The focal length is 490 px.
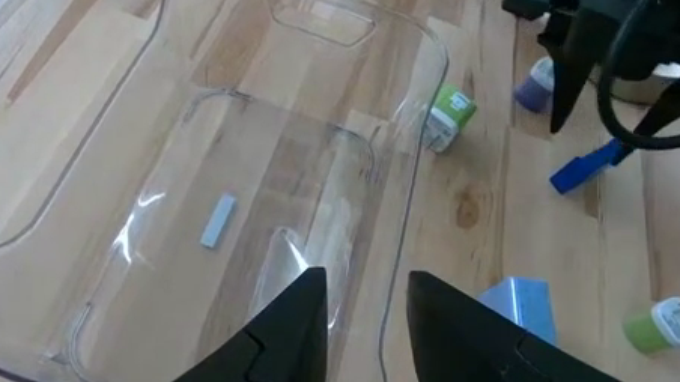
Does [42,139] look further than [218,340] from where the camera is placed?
Yes

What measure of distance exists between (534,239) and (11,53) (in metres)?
0.414

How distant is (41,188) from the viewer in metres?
0.305

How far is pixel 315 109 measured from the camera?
15.41 inches

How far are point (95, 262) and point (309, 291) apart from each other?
0.807ft

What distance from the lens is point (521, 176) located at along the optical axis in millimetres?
407

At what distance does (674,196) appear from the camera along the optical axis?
0.438m

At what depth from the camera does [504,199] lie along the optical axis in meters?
0.391

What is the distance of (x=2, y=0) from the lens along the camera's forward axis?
1.224ft

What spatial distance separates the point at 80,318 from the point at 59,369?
2.9 centimetres

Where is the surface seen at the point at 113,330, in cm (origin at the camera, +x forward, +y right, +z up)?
(27.4, -13.1, -8.1)

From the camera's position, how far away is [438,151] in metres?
0.394

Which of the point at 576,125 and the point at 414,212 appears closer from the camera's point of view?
the point at 414,212

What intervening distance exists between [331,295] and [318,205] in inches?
2.62

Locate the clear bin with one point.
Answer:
(200, 166)

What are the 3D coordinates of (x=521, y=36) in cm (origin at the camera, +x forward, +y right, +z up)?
(50.4, 18.2, 15.5)

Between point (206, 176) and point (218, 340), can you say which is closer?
point (218, 340)

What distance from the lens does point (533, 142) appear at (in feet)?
1.412
